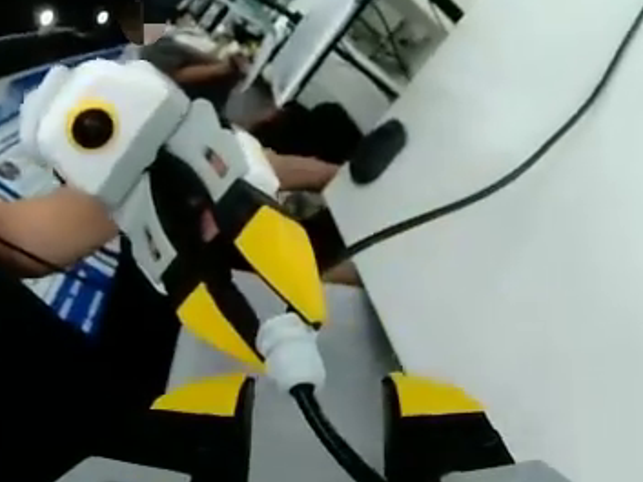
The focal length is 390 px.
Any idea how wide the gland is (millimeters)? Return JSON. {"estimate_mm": 20}
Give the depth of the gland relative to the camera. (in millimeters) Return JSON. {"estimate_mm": 126}
